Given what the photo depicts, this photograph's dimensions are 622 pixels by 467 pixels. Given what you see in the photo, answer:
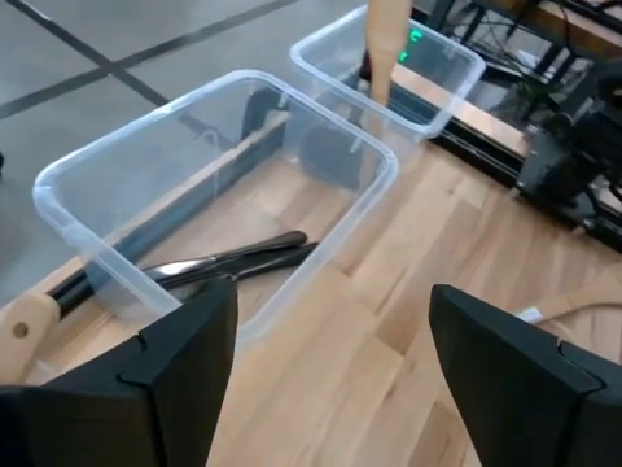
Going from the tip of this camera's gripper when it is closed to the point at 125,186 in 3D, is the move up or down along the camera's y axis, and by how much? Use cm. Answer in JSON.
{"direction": "up", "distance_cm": 6.2}

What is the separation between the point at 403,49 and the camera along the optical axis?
0.60 metres

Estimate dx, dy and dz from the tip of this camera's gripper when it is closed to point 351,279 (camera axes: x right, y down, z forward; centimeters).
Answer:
(4.0, 3.3, 37.5)

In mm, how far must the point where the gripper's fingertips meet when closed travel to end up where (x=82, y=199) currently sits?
283

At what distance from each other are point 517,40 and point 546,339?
9.969 ft

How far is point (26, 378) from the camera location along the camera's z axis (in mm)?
197

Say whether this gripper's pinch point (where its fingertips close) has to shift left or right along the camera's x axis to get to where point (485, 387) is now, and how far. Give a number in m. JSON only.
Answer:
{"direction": "right", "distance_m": 0.027}

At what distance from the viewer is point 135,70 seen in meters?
2.06

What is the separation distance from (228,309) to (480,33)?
311.7 cm

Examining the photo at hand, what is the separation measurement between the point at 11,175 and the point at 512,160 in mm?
1621

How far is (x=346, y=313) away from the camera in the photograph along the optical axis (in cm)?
45.5

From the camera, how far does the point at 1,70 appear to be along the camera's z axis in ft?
5.96

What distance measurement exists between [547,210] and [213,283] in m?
0.54

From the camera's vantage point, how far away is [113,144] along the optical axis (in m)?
0.32

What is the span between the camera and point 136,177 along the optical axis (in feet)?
1.24

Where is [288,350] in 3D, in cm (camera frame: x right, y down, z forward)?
(-2.3, 11.5, 40.9)

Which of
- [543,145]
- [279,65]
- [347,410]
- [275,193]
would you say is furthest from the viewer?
[279,65]

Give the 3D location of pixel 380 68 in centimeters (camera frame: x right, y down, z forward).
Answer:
(9.5, -22.8, 58.4)

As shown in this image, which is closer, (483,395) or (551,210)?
(483,395)

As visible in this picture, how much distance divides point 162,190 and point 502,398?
41.2 centimetres

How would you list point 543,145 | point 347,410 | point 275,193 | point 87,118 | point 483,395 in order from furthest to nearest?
point 87,118, point 543,145, point 275,193, point 347,410, point 483,395

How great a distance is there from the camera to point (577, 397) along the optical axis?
0.06 meters

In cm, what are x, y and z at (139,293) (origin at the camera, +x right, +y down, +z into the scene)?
(-10.5, 3.7, 25.1)

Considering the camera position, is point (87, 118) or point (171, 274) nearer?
point (171, 274)

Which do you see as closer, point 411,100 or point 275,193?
point 275,193

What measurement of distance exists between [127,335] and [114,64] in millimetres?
2085

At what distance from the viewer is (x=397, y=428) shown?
389 mm
